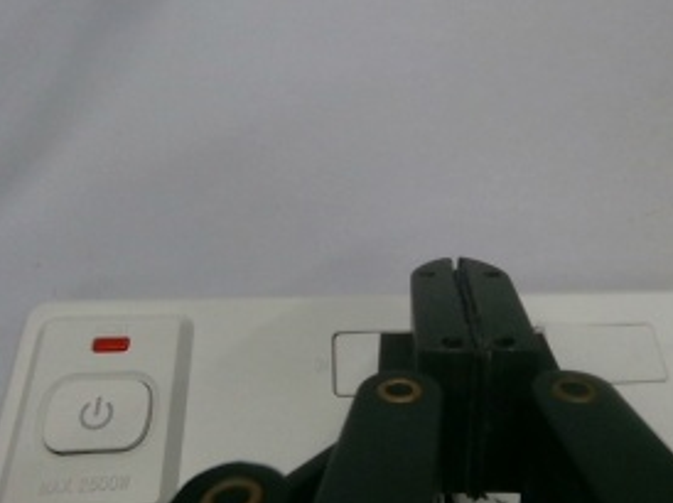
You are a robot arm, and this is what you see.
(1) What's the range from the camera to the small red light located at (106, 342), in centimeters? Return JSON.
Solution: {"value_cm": 10.4}
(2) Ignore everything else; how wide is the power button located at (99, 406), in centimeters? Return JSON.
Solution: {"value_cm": 1.8}
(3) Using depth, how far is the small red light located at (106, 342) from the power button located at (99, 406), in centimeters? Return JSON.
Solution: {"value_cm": 1.3}
